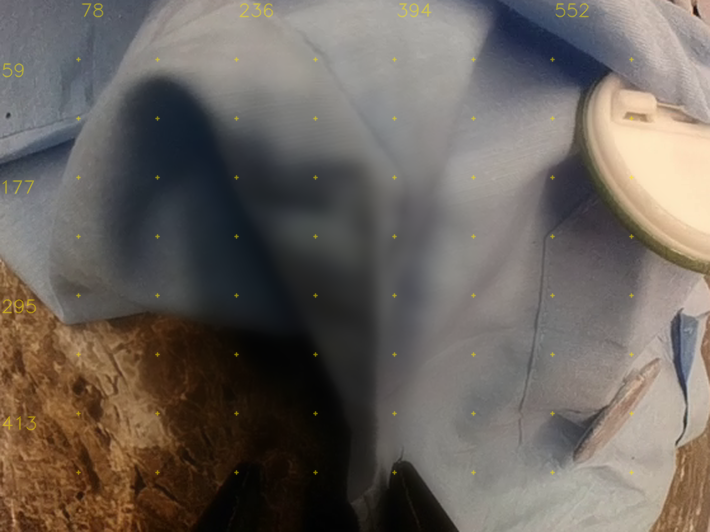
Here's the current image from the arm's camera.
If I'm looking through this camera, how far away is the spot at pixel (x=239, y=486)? About 78 millimeters from the camera.
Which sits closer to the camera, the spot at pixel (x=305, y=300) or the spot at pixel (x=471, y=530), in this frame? Pretty sure it's the spot at pixel (x=305, y=300).
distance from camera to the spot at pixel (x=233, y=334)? 110 millimeters, roughly.
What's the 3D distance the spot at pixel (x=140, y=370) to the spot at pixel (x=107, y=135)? Just about 67 millimeters.
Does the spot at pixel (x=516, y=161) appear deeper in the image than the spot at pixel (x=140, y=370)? no
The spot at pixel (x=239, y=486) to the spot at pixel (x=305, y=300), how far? Estimated: 44 millimeters.
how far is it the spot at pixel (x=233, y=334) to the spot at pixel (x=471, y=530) Best guess: 113 millimeters.
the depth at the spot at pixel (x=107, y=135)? Its depth is about 49 millimeters.
